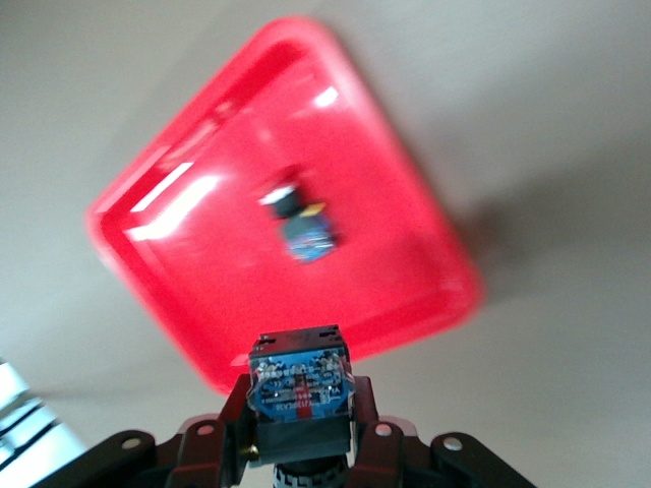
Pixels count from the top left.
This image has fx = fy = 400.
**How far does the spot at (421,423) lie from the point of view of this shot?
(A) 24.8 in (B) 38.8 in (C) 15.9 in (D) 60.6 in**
C

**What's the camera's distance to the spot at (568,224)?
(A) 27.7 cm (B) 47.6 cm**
A

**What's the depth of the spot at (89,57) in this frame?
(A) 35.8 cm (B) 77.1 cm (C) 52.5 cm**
A

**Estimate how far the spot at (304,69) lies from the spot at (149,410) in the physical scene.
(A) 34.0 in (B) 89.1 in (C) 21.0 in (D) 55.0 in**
C

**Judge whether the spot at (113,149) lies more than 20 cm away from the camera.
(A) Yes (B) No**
A

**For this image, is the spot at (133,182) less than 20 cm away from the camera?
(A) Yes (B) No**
B

